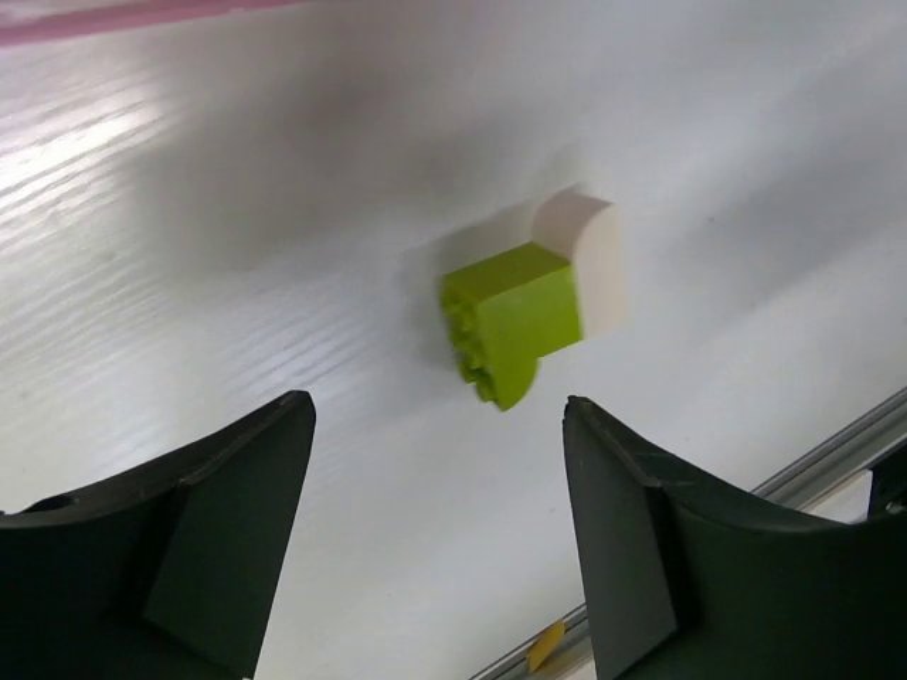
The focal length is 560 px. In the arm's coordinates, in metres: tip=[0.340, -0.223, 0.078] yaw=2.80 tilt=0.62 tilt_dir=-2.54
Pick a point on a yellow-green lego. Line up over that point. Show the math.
Yellow-green lego: pixel (512, 310)
Spot straight below the gripper: (367, 325)
Gap right in the image ~ 0.044 m
Gap up in the image ~ 0.010 m
Image right, in the arm's axes = (cos(yaw), sin(yaw)) = (cos(2.80), sin(2.80)) = (-0.942, 0.335)
Image up, in the arm's axes = (-sin(yaw), cos(yaw)) = (-0.335, -0.942)
Move = gap right * image right + gap up * image up = 0.044 * (-0.942, 0.335) + 0.010 * (-0.335, -0.942) = (-0.045, 0.005) m
Goal = tip + move = (0.340, -0.223) + (-0.045, 0.005) = (0.295, -0.218) m
Length of the move = sqrt((-0.045)**2 + 0.005**2) = 0.045 m
Lined up before moving (within 0.02 m)? 0.045 >= 0.02, so no
